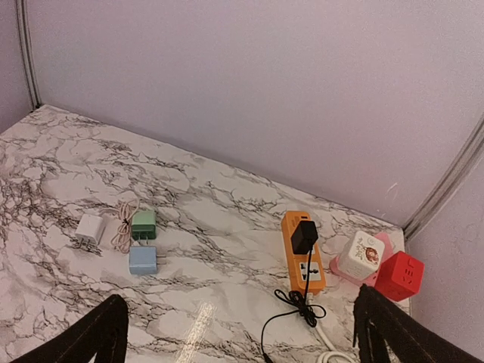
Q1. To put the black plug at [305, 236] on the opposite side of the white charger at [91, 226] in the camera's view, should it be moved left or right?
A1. left

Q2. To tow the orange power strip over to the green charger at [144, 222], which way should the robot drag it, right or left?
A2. left

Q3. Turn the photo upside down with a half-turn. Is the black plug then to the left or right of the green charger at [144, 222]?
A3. left

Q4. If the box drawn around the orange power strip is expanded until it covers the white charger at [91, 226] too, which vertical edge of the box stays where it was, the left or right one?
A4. right

